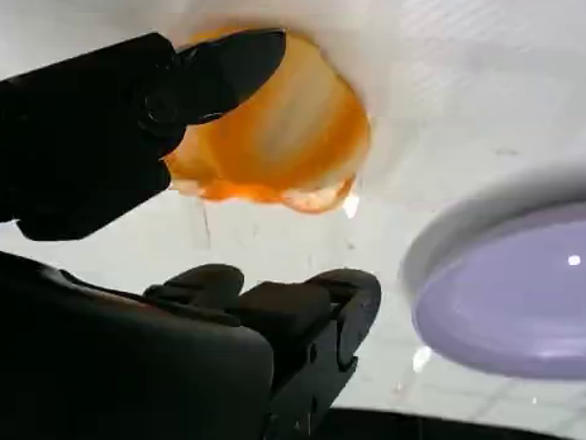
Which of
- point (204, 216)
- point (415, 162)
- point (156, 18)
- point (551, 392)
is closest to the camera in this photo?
point (156, 18)

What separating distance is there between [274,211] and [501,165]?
0.122 metres

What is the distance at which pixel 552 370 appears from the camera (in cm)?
36.0

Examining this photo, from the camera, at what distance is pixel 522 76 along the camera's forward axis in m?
0.201

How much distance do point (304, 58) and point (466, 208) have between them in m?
0.125

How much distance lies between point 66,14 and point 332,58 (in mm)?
111

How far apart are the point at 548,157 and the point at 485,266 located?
8.9cm

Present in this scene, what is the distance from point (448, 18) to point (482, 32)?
1.4cm

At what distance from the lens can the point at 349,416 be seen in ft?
2.705

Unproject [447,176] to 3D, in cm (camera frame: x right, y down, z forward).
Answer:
(7.6, -2.1, 24.8)

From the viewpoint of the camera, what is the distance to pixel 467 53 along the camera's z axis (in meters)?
0.196

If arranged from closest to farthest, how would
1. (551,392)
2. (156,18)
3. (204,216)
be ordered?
1. (156,18)
2. (204,216)
3. (551,392)

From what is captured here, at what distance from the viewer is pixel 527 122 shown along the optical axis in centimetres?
21.7

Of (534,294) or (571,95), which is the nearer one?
(571,95)

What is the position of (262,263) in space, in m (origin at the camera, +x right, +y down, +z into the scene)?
(-0.020, 0.029, 0.331)

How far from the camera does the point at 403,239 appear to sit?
0.956ft

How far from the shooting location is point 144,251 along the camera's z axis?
0.339 metres

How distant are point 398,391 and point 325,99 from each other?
0.367 metres

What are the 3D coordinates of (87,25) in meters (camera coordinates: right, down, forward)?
(-0.086, -0.081, 0.206)

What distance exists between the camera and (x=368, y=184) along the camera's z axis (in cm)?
26.0

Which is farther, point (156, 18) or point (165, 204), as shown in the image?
point (165, 204)

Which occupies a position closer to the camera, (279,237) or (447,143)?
(447,143)

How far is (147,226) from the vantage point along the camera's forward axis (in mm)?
315
